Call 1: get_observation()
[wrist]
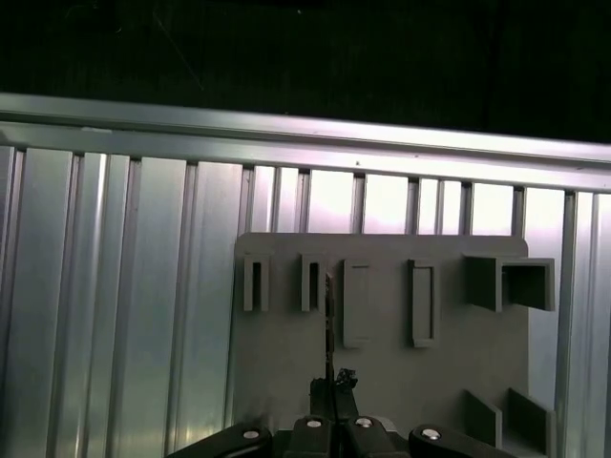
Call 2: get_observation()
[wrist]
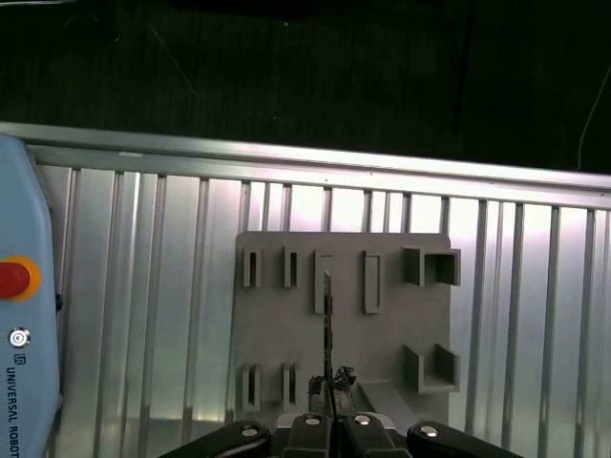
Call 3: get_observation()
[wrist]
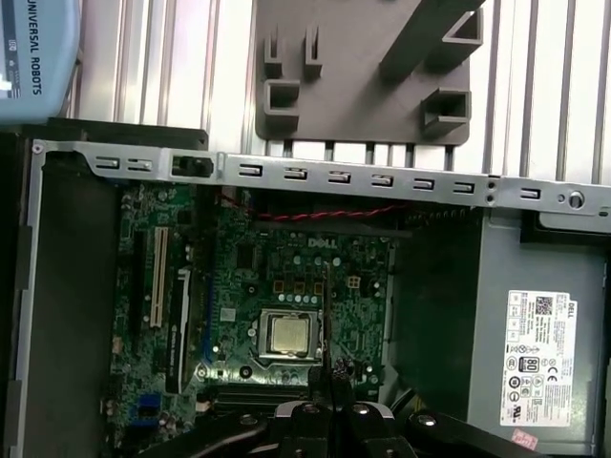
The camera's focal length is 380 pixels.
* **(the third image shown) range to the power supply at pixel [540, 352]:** 21.4 cm
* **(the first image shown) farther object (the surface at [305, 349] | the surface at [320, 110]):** The surface at [320, 110]
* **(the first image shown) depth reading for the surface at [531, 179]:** 27.4 cm
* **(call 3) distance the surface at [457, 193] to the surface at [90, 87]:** 33.0 cm
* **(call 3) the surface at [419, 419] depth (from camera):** 11.1 cm
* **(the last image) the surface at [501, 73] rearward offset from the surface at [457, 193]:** 17.6 cm
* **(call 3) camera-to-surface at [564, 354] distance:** 21.5 cm
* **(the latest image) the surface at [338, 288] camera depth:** 34.8 cm
